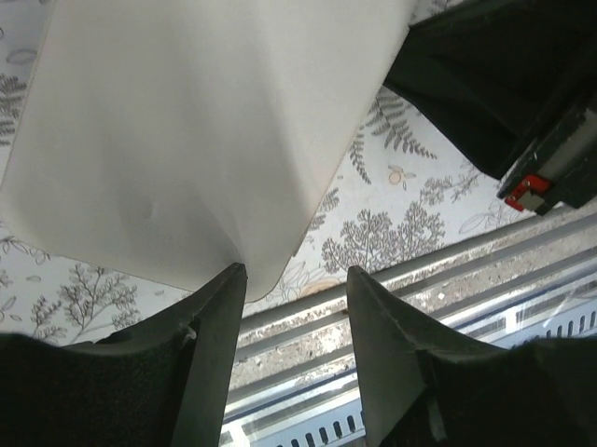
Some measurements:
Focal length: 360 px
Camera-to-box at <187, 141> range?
Roughly 0.128 metres.
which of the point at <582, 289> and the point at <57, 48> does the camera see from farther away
That would be the point at <582, 289>.
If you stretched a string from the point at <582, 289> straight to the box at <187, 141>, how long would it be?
Roughly 0.321 metres in a straight line.
